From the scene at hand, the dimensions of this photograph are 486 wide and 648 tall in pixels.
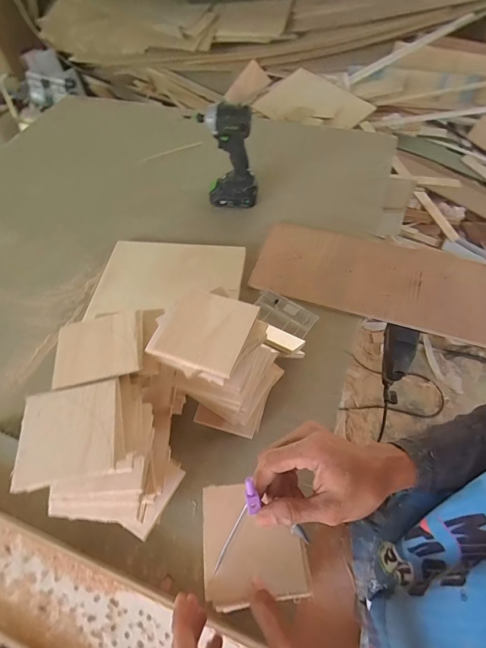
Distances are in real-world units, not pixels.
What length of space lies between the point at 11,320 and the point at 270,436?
1.960 ft

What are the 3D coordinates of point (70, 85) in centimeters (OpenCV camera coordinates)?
(-101.2, -140.2, 201.9)

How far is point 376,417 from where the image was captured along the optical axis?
1347 millimetres

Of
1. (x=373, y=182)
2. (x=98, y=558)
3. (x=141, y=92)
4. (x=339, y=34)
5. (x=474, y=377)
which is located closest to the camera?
(x=98, y=558)

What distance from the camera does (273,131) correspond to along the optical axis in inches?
39.69

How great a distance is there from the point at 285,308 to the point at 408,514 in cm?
43.1

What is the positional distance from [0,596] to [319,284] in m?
0.723

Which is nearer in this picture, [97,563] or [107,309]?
[97,563]

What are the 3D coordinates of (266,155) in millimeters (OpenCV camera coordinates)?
(74, -531, 1081)

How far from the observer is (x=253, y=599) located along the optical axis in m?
0.307

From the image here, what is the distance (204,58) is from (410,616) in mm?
2680

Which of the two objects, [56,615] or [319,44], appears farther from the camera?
[319,44]

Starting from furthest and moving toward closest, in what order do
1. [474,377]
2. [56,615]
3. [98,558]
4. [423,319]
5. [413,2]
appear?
[413,2]
[474,377]
[423,319]
[98,558]
[56,615]

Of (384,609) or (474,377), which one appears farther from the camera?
(474,377)

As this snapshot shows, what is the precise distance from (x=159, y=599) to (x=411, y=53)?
7.294 feet

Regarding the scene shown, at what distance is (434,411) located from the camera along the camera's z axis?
4.427ft

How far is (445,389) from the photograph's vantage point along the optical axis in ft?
4.500

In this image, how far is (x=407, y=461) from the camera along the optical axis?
32.7 centimetres

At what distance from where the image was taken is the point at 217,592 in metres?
0.337

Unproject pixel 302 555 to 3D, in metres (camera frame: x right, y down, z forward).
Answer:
(0.061, 0.237, 0.352)

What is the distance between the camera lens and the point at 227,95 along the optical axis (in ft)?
7.668

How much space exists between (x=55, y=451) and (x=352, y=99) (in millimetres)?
1869

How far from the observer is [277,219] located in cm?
128.4
